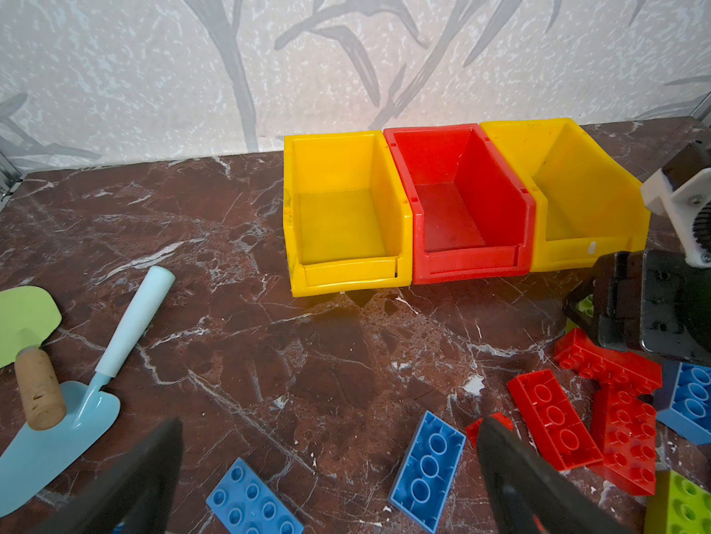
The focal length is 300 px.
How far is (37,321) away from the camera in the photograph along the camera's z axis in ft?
0.885

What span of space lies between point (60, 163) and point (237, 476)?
21.35 inches

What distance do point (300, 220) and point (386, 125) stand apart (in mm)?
244

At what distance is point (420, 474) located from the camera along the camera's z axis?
22.1 cm

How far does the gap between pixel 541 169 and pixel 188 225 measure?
0.478m

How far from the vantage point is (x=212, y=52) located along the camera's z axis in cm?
38.1

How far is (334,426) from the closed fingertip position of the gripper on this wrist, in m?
0.171

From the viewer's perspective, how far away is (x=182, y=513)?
0.207 meters

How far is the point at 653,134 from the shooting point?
1.784 ft

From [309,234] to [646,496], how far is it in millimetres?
358

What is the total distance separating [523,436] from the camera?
0.851ft

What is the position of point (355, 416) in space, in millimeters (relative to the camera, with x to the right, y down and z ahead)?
(-2, 118, 255)

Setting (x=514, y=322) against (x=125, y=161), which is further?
(x=125, y=161)

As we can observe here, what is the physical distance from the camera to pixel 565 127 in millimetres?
394

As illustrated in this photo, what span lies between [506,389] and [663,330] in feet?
0.368

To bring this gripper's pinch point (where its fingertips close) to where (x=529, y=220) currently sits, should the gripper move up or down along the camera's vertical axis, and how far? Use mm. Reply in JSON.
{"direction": "up", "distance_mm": 92}

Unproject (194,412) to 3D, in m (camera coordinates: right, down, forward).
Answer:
(-0.138, 0.116, 0.244)

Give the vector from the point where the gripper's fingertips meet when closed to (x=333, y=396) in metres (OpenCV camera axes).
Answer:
(-0.011, 0.056, 0.167)

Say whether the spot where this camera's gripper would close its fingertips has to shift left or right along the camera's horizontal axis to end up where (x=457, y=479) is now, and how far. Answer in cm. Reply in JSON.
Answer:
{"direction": "right", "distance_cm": 8.5}

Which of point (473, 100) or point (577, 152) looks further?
point (473, 100)

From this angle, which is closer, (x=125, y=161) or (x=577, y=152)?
(x=577, y=152)

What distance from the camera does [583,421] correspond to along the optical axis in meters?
0.271

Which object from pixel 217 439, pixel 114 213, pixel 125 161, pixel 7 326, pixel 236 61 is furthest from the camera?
pixel 125 161

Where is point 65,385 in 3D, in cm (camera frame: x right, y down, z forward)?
(-25.5, 9.7, 23.9)

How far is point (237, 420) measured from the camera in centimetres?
24.4

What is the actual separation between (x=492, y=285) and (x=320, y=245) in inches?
7.71

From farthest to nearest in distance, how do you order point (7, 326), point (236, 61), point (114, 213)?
point (236, 61) → point (114, 213) → point (7, 326)
